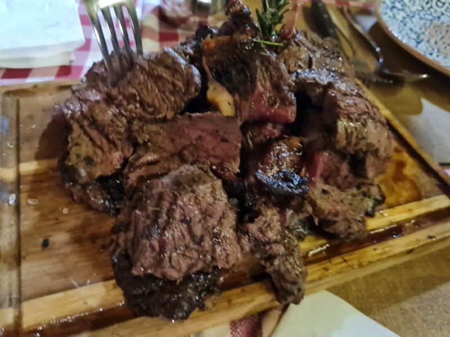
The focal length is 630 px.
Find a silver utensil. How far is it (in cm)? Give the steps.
Position in the image: (379, 54)
Edges: (341, 8), (408, 81)
Size in the image = √((408 − 341)² + (81 − 8)²) = 99 px
Real size ≈ 10.8 cm
Distance = focal length × real size ÷ size in the image = 630 × 10.8 ÷ 99 = 68.7 cm
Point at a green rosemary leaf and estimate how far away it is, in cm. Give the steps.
Position in the image: (268, 42)
Edges: (252, 40), (283, 45)
Size in the image = √((283 − 252)² + (45 − 40)²) = 31 px
Real size ≈ 2.5 cm
Distance = focal length × real size ÷ size in the image = 630 × 2.5 ÷ 31 = 50.8 cm
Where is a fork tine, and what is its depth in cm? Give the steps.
Position in the image: (113, 36)
Edges: (104, 7), (124, 72)
Size in the image = √((124 − 104)² + (72 − 7)²) = 68 px
Real size ≈ 5.0 cm
Distance = focal length × real size ÷ size in the image = 630 × 5.0 ÷ 68 = 46.3 cm
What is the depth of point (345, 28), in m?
0.76
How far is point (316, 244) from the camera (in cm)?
48.6
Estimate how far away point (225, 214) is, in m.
0.44
